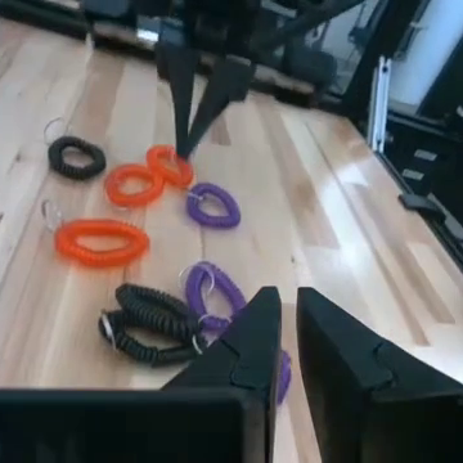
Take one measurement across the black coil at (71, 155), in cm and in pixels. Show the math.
Actual size ≈ 4.8 cm
Endpoints: (50, 145), (101, 171)
Apparent size = sqrt((101 - 50)^2 + (171 - 145)^2) = 57 px
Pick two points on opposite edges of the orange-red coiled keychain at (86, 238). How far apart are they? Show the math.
Actual size ≈ 6.5 cm
Endpoints: (48, 227), (140, 255)
Apparent size = sqrt((140 - 48)^2 + (255 - 227)^2) = 96 px
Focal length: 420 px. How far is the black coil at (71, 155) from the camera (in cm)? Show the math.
Depth = focal length * actual size / apparent size = 420 * 4.8 / 57 = 35.4 cm
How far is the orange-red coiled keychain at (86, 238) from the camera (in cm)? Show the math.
Depth = focal length * actual size / apparent size = 420 * 6.5 / 96 = 28.4 cm
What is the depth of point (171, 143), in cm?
42.9
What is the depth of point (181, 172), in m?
0.382
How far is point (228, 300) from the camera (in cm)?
28.2
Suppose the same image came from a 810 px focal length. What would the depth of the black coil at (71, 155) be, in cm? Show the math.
Depth = focal length * actual size / apparent size = 810 * 4.8 / 57 = 68.2 cm
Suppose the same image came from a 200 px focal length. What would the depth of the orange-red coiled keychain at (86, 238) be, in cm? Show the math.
Depth = focal length * actual size / apparent size = 200 * 6.5 / 96 = 13.5 cm
